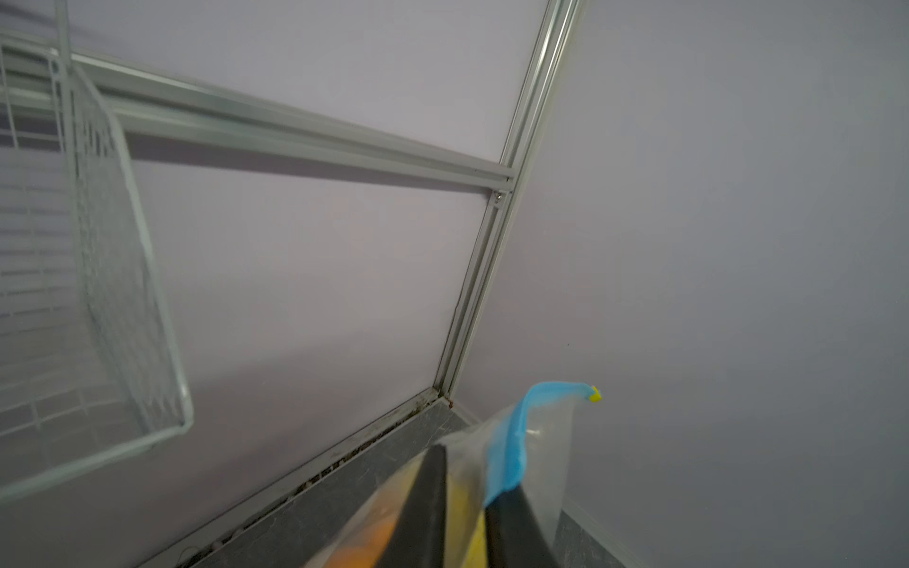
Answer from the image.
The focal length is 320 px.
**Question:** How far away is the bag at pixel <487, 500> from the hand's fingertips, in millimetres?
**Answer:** 24 mm

